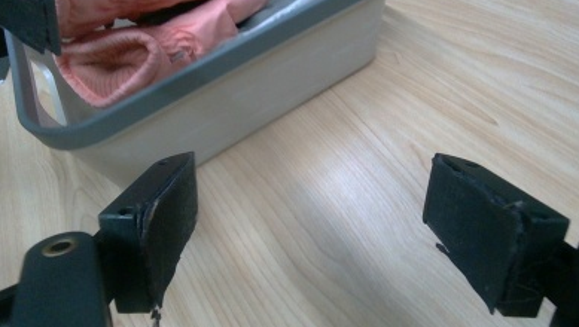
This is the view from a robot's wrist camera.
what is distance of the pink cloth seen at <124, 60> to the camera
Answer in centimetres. About 20.3 centimetres
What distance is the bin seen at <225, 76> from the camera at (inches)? About 7.7 inches
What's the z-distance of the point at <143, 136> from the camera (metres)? About 0.191 metres
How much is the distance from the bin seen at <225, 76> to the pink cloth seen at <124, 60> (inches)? About 2.7 inches
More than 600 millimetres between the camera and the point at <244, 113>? No
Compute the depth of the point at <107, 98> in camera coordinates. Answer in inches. About 7.8 inches
